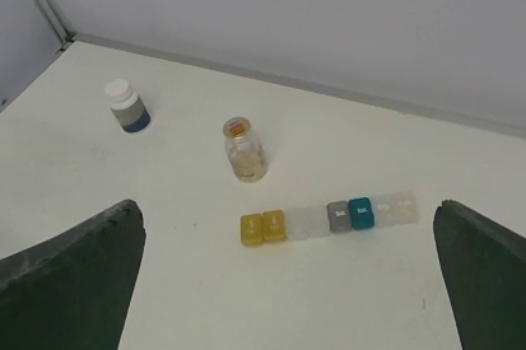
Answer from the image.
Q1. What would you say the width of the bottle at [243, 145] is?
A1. It's about 4.9 centimetres across.

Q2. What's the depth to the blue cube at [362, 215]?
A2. The camera is 63.8 centimetres from the blue cube at [362, 215].

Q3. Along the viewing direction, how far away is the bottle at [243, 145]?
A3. About 67.5 centimetres.

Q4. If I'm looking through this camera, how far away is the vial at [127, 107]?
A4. About 78.3 centimetres.

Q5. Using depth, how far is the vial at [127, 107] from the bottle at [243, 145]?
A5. My estimate is 23.1 centimetres.

